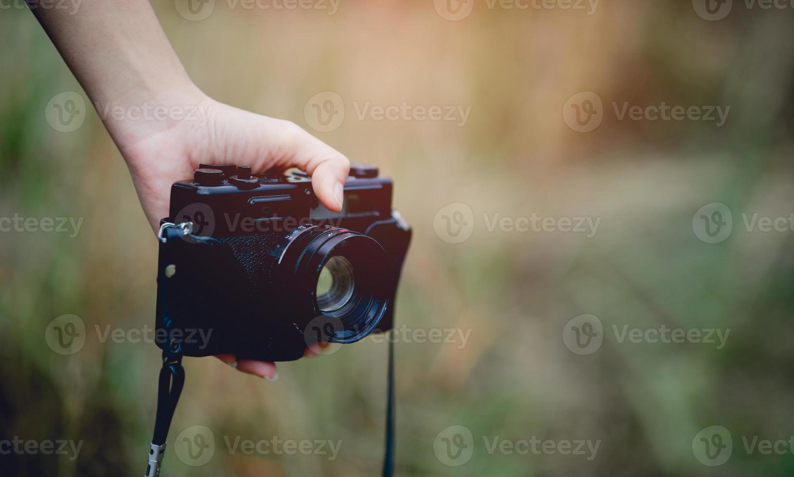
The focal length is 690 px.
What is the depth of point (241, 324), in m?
0.34
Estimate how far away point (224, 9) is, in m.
0.50
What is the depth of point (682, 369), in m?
0.53
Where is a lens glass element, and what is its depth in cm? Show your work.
Pixel: (335, 285)
Endpoints: (329, 313), (341, 256)
Size in pixels = sqrt((341 - 329)^2 + (313 - 256)^2) = 58 px
Actual size ≈ 3.1 cm
Distance from the camera = focal length * actual size / size in pixels = 690 * 3.1 / 58 = 36.9 cm
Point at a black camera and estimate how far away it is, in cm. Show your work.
Pixel: (275, 262)
Endpoints: (159, 276), (406, 247)
Size in pixels = sqrt((406 - 159)^2 + (276 - 247)^2) = 249 px
Actual size ≈ 11.8 cm
Distance from the camera = focal length * actual size / size in pixels = 690 * 11.8 / 249 = 32.7 cm
